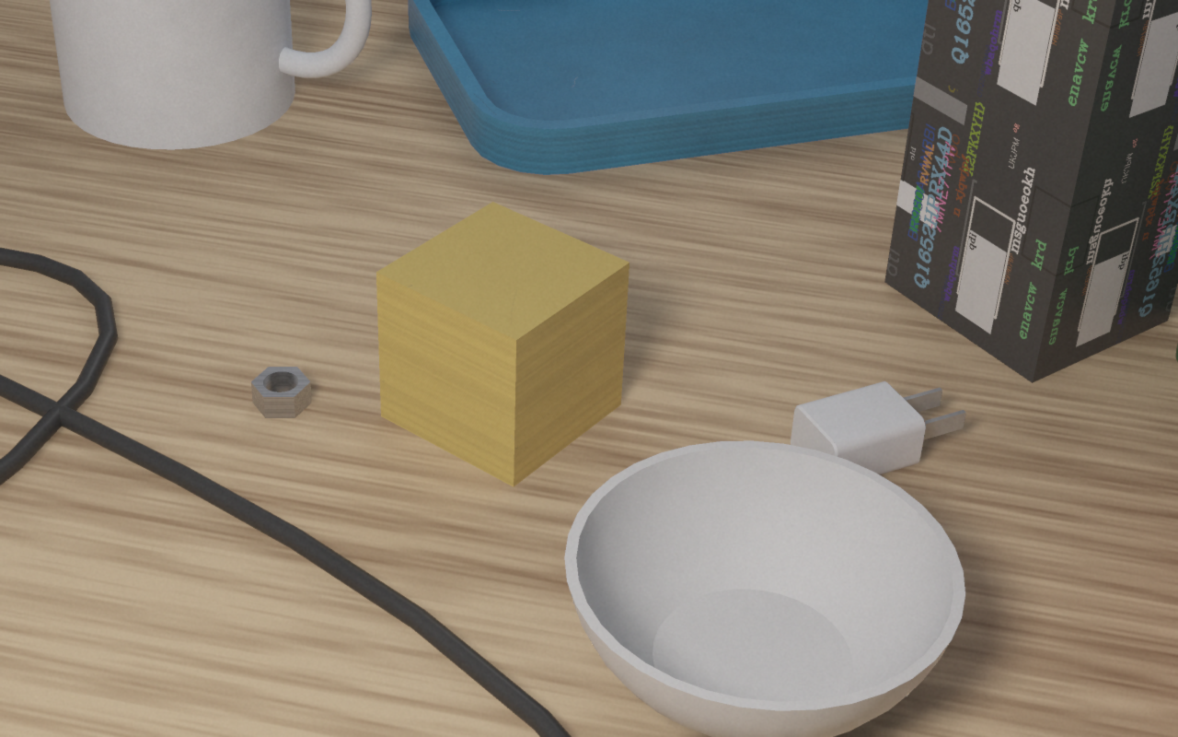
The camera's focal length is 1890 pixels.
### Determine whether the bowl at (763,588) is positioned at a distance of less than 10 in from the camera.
no

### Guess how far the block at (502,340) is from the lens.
21.2 in

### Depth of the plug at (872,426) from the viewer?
22.4 in

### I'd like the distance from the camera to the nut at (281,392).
23.1 in

